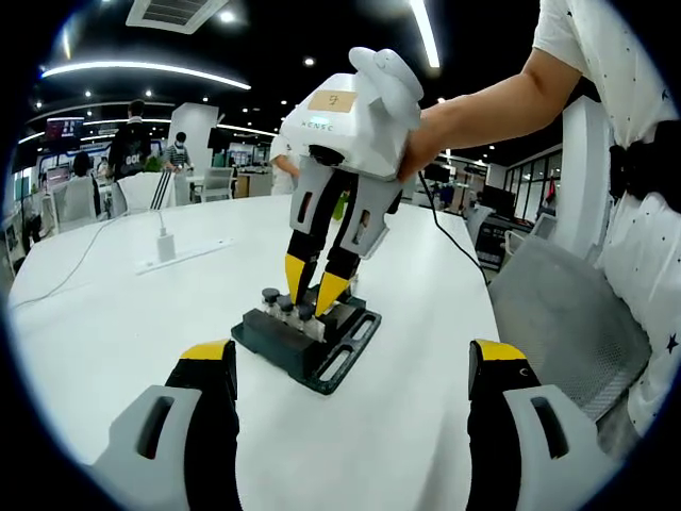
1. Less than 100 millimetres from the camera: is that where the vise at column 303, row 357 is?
no
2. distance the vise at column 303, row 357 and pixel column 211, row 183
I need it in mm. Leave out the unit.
3150
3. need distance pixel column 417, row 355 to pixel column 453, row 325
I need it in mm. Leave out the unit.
105
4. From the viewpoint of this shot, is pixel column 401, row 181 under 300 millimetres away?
yes
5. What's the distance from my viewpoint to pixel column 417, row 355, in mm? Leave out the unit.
241
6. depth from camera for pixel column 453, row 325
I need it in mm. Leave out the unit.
309
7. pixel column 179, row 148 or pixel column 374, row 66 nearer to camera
pixel column 374, row 66
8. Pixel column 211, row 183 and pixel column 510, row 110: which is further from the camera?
pixel column 211, row 183
